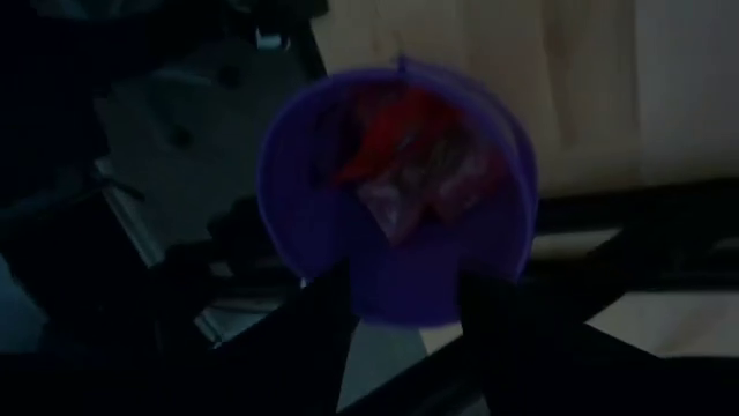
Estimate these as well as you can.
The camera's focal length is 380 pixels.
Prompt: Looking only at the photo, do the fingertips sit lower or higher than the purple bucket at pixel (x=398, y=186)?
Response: Lower.

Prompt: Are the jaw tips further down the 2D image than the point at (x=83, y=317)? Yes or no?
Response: No.

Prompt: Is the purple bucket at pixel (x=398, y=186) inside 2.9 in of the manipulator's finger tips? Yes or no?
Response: No.

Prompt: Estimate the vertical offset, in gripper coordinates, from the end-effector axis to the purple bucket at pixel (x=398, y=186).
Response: Down 0.8 in.

